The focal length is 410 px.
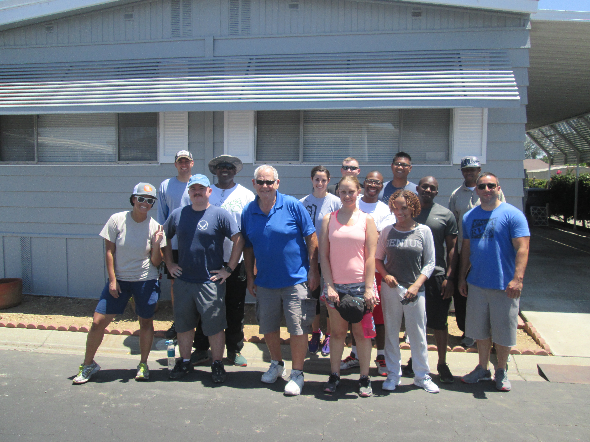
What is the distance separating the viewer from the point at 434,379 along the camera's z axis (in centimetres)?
379

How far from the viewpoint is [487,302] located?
3.62 meters

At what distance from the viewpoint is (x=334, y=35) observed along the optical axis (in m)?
5.55

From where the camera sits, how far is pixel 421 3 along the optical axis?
5297 mm

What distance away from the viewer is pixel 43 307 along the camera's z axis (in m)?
5.92

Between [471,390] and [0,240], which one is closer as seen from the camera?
[471,390]

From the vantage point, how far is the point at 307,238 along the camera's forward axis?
3.62m

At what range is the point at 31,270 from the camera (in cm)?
635

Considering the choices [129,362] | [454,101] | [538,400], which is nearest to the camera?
[538,400]

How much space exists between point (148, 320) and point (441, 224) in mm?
2829

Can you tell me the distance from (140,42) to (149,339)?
4363 mm

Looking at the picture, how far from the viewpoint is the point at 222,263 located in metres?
3.83

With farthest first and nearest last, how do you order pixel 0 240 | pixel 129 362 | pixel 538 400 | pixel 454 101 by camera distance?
1. pixel 0 240
2. pixel 454 101
3. pixel 129 362
4. pixel 538 400

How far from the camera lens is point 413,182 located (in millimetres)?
5379

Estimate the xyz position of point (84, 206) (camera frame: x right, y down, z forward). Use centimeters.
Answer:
(-313, -21, 613)

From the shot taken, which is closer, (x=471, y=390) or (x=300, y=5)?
(x=471, y=390)

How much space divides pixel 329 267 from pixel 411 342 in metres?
0.97

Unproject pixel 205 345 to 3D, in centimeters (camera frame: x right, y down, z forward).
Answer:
(-93, 129, 425)

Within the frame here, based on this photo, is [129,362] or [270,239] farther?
[129,362]

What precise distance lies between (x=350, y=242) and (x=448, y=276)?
107 cm

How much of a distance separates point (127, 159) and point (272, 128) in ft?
7.37

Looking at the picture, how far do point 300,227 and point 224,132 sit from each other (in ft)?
9.10

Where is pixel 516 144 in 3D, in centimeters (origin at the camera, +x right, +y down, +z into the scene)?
(281, -98, 523)
